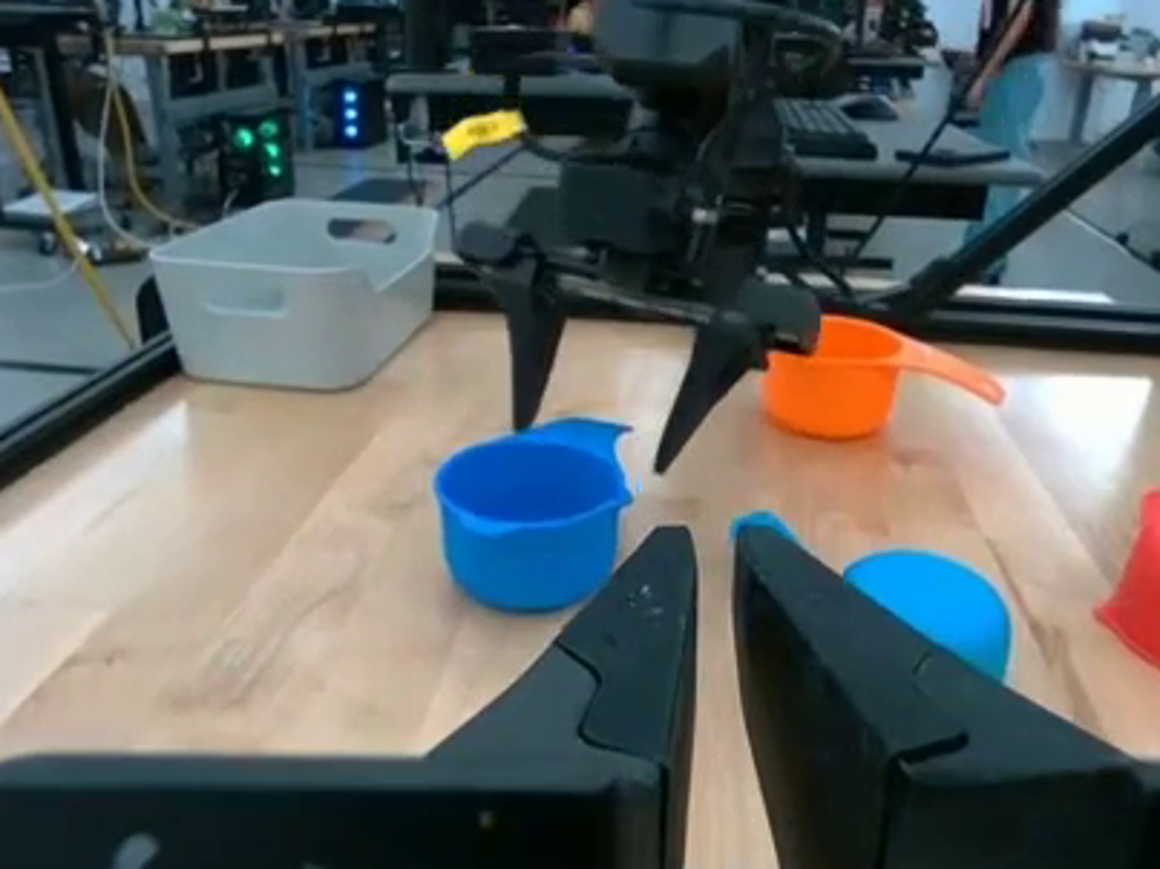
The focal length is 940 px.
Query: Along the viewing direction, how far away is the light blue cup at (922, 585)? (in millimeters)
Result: Maybe 343 millimeters.
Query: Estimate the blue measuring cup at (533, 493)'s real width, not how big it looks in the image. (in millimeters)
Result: Something like 75 millimeters.
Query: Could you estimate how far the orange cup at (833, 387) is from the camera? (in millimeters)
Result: The orange cup at (833, 387) sits about 535 millimeters away.
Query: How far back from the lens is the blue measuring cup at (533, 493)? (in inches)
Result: 16.5 inches from the camera.
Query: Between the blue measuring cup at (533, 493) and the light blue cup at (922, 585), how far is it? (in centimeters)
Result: Best guess: 17.1 centimeters.
